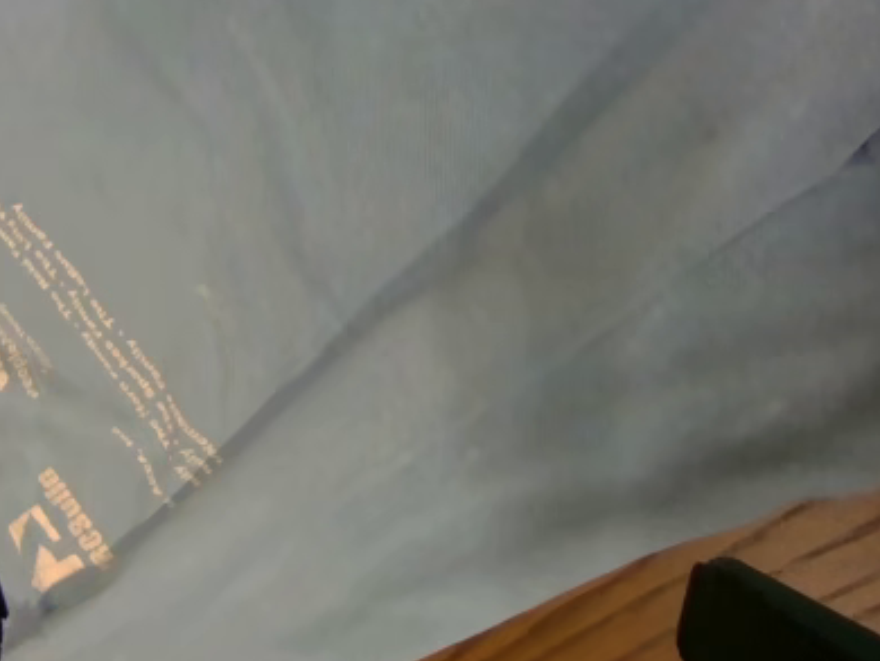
<question>Check the distance from my fingertips to the cloth seen at <298, 276>.
A) 0.07 m
B) 0.14 m</question>
<answer>B</answer>
